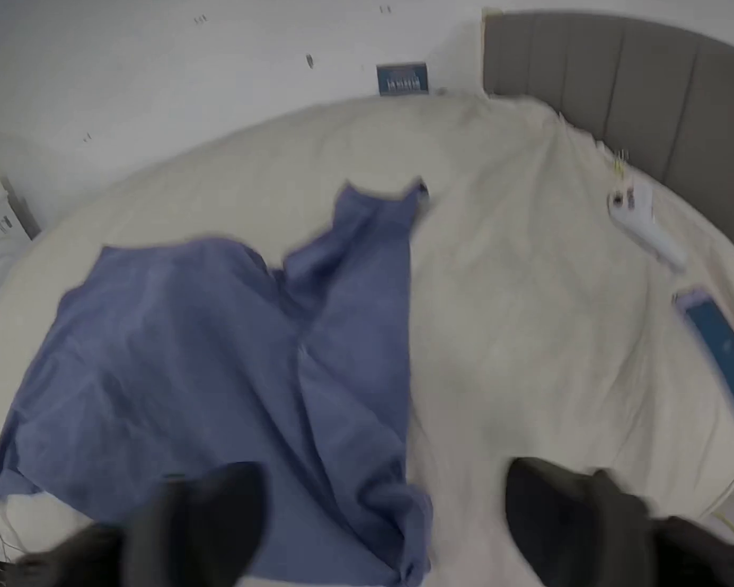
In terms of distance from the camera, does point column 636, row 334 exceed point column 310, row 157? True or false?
False.

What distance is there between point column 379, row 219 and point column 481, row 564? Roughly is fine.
31 cm.

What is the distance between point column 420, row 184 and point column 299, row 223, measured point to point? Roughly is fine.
16 cm.

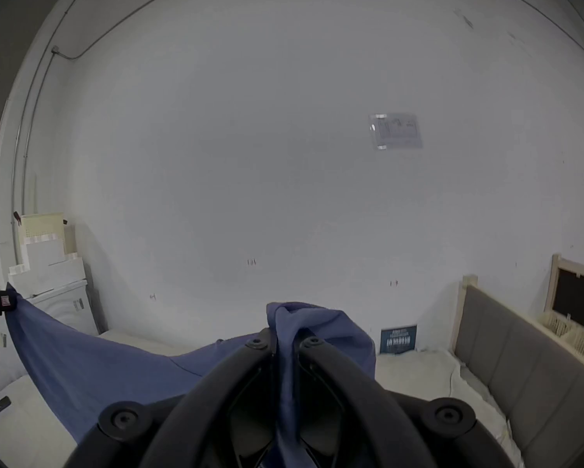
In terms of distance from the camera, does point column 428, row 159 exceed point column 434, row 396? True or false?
True.

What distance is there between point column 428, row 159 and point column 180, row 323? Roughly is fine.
146 cm.

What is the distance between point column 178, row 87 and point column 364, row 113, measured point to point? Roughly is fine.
97 cm.

